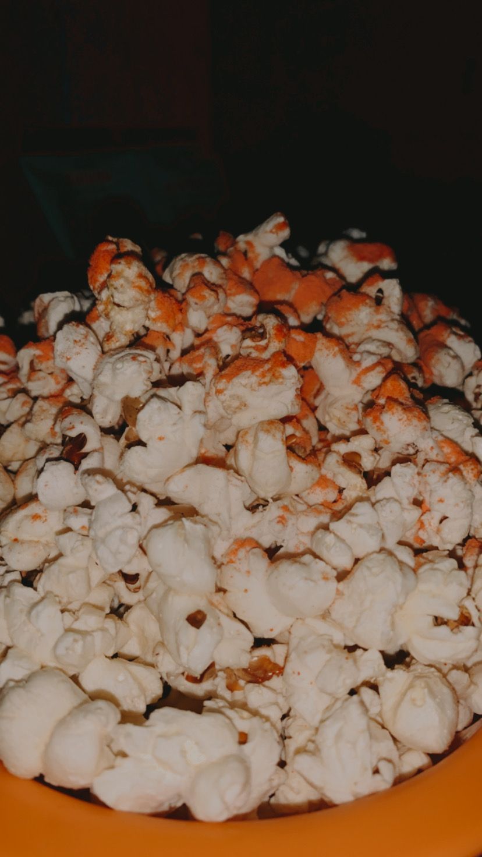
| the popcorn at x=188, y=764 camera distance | 21.0 centimetres |
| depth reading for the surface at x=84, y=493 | 23.5 centimetres |
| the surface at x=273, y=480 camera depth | 23.2 centimetres |
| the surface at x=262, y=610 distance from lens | 23.1 centimetres |
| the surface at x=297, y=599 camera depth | 22.4 centimetres |
